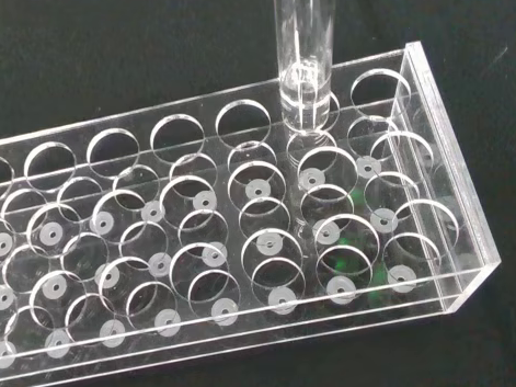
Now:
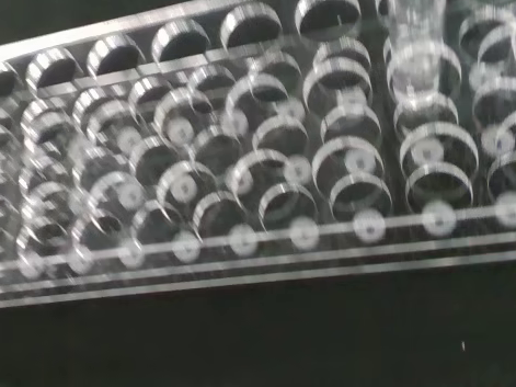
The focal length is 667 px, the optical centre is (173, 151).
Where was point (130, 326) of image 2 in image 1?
out of view
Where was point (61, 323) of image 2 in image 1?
out of view
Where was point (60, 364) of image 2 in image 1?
out of view
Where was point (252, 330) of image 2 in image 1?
out of view
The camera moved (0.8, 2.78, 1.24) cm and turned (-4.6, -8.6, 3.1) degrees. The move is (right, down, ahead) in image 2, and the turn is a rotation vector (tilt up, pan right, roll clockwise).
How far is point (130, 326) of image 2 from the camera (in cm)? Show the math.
Match in image 1: out of view, so can't triangulate
Depth by eye ≈ 27.0 cm
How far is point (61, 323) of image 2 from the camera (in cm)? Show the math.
Match in image 1: out of view, so can't triangulate
Depth by eye ≈ 28.0 cm
